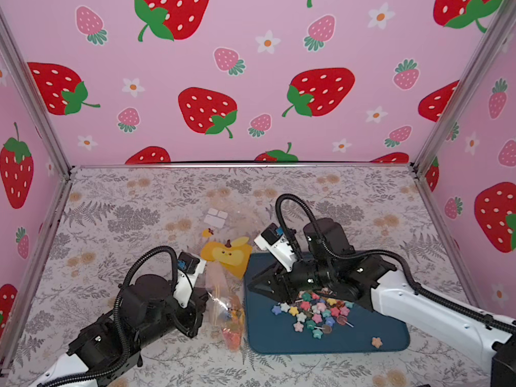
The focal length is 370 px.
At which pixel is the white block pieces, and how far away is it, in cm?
(214, 217), 106.9 cm
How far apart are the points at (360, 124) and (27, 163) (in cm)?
100.1
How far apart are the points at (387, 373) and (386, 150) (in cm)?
71.3
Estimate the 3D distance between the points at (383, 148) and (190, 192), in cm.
65.3
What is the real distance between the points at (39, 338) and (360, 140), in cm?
108.4
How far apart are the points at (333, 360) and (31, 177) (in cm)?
94.4
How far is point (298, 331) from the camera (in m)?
0.885
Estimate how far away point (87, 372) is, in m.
0.517
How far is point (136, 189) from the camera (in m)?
1.188
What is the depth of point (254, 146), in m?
1.234
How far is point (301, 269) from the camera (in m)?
0.710
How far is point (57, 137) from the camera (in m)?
1.168
